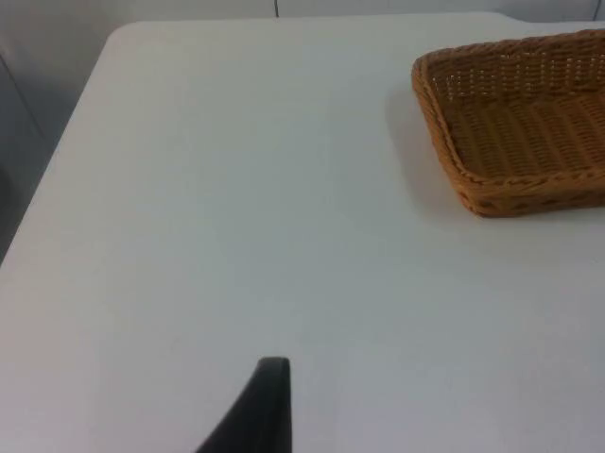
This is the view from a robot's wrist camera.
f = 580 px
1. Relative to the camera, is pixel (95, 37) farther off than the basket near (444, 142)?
Yep.
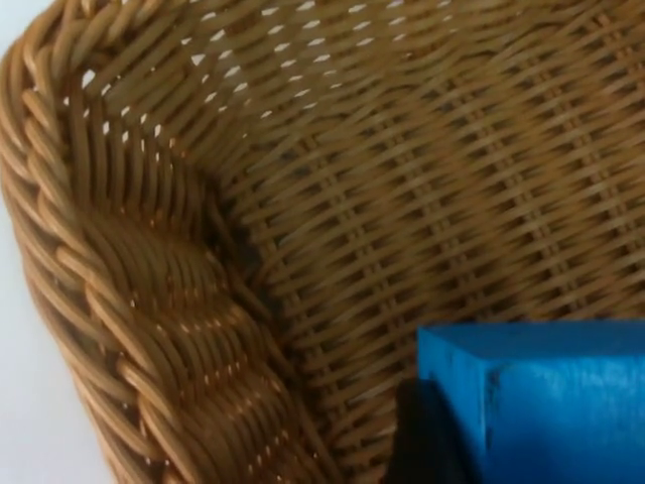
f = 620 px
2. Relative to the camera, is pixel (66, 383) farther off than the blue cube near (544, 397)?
Yep.
